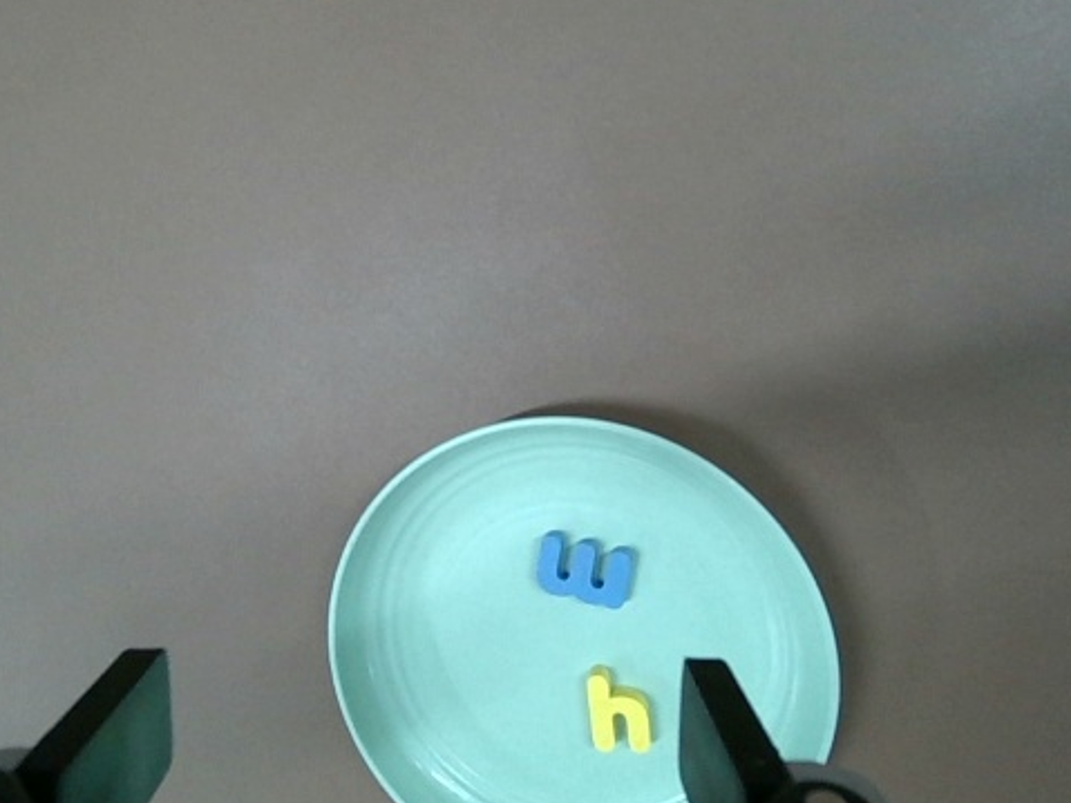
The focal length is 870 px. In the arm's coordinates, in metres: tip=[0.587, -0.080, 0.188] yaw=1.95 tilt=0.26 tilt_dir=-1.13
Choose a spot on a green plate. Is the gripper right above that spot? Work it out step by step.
Green plate: at (463, 663)
Where the gripper would land: (580, 478)
Gap right in the image ~ -0.051 m
Gap up in the image ~ -0.085 m
Image right, in the arm's axes = (cos(yaw), sin(yaw)) = (cos(1.95), sin(1.95)) = (-0.370, 0.929)
Image up, in the arm's axes = (-sin(yaw), cos(yaw)) = (-0.929, -0.370)
Move = gap right * image right + gap up * image up = -0.051 * (-0.370, 0.929) + (-0.085) * (-0.929, -0.370) = (0.098, -0.016) m
New position = tip + move = (0.587, -0.080) + (0.098, -0.016) = (0.685, -0.096) m
Length of the move = sqrt(0.098**2 + (-0.016)**2) = 0.099 m
Lined up (within 0.02 m)? 0.099 >= 0.02, so no
